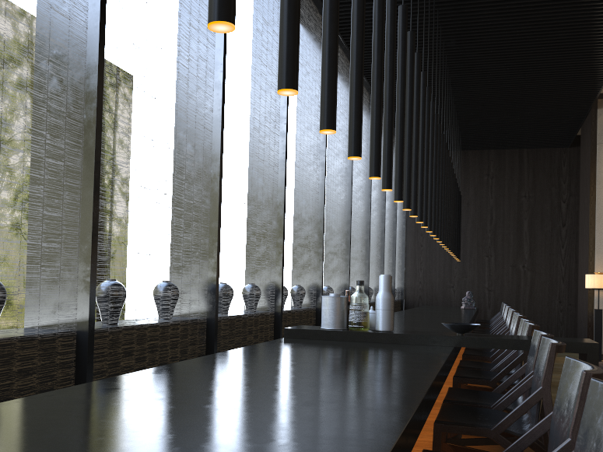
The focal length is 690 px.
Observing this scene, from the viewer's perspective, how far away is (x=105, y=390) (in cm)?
199

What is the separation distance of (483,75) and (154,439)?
29.2 feet

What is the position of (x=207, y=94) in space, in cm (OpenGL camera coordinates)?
(-63, 88, -464)

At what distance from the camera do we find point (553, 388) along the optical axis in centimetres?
737

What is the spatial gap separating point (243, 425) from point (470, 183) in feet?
44.3

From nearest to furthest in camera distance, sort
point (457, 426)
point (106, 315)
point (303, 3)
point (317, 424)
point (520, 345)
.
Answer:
point (317, 424), point (457, 426), point (106, 315), point (520, 345), point (303, 3)

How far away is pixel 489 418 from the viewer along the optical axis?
121 inches

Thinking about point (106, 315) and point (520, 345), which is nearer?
point (106, 315)

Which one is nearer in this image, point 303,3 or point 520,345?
point 520,345

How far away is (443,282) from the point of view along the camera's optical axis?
14430 mm

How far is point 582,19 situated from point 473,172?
23.1 ft

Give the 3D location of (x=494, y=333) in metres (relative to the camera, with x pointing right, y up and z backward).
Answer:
(2.33, -1.30, -8.35)

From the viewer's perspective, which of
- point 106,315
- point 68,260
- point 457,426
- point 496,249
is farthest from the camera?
point 496,249

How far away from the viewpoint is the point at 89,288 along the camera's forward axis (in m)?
3.06

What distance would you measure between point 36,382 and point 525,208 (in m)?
12.7

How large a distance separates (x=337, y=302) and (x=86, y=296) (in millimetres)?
1669

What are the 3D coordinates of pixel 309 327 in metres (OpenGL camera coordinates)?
(0.05, -0.65, -4.38)

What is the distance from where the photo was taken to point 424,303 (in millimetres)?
14493

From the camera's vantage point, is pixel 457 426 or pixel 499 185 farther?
pixel 499 185

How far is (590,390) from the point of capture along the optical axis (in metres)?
1.64

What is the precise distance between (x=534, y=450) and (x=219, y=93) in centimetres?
290

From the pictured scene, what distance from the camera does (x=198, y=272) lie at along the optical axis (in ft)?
14.3

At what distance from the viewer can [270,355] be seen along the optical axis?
3113mm
